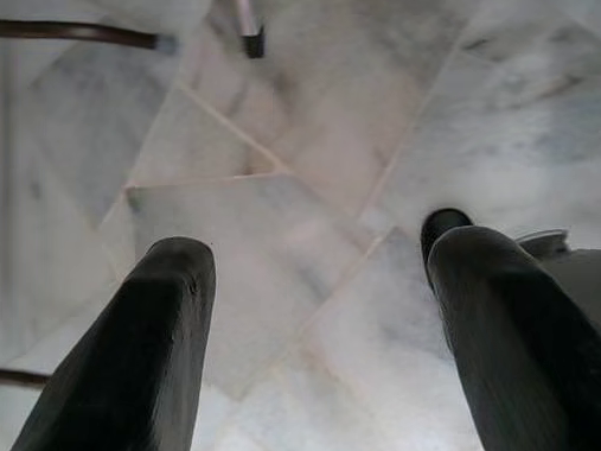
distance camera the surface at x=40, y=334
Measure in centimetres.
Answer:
Maybe 73.8 cm.
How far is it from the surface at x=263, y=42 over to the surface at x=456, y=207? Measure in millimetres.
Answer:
About 325 mm, straight-line.
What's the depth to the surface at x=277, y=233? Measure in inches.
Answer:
Depth: 25.1 in.
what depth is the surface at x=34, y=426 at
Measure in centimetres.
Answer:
Approximately 5.6 cm.
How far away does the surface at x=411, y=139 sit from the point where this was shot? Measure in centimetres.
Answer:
60.0 cm from the camera.
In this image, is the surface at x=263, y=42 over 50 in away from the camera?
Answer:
nope
